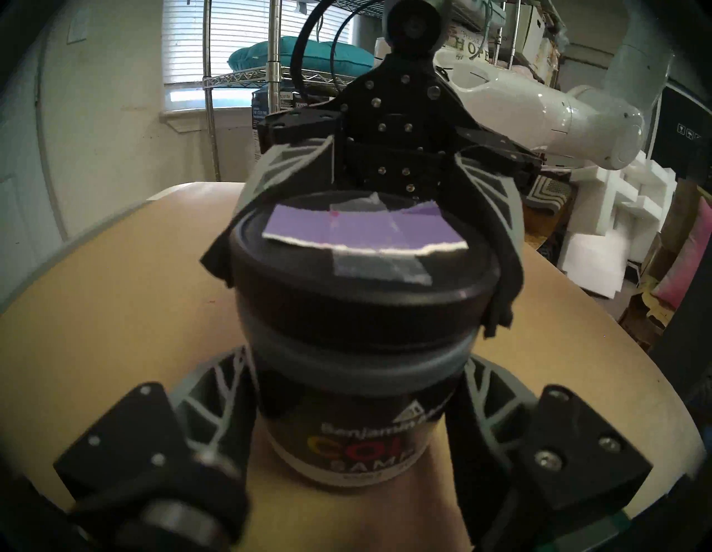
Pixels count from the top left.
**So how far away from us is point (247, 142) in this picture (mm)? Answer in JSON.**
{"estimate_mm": 965}

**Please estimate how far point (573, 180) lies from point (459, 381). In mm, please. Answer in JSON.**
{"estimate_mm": 2108}

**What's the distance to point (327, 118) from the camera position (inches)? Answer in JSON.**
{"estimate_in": 4.7}

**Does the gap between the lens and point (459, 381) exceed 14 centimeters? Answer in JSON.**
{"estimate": false}

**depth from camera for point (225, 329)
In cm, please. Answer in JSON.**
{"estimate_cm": 14.7}

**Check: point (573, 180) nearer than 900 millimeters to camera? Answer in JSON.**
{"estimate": false}

